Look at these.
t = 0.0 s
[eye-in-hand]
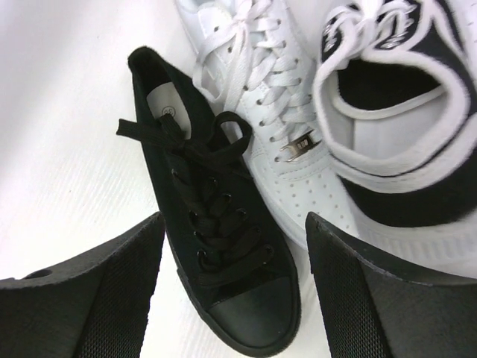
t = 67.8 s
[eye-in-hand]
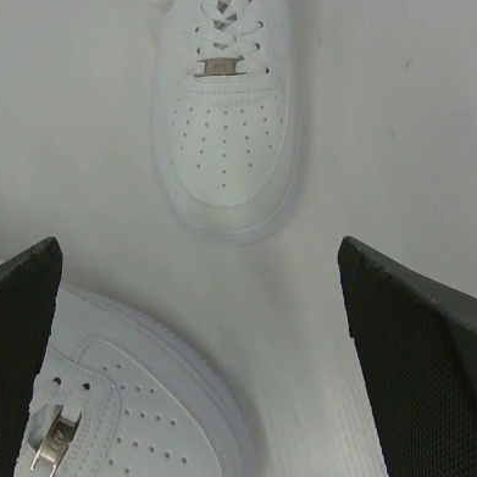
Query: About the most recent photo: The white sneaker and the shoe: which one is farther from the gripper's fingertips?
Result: The shoe
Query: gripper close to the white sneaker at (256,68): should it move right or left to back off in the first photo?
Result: Left
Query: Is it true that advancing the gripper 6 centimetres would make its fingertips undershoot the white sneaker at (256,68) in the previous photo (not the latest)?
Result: Yes
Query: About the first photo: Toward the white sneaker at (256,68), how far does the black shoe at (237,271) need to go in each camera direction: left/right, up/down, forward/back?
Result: Right by 1.2 centimetres; up by 13.4 centimetres; back by 1.8 centimetres
